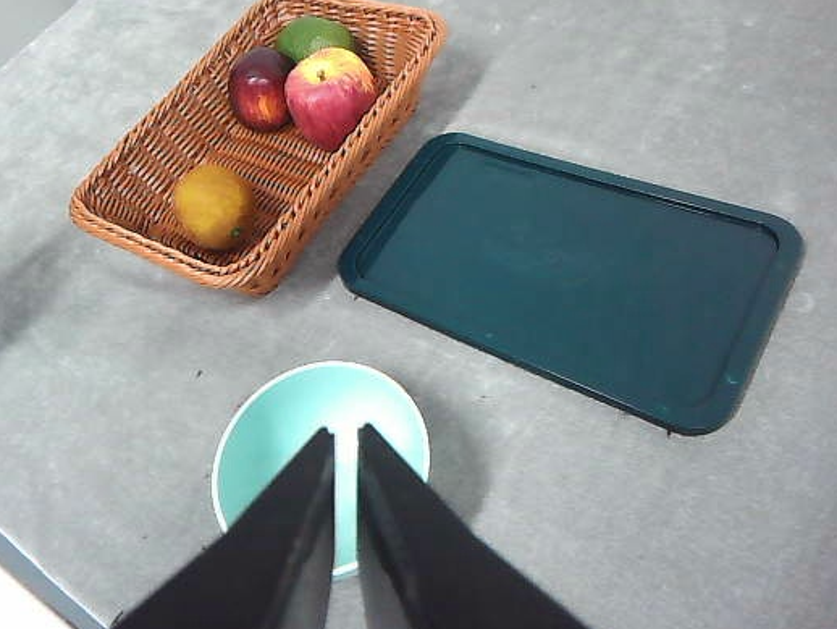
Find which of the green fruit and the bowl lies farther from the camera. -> green fruit
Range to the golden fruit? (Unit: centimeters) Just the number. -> 54.4
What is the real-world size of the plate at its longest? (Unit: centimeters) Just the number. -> 27.2
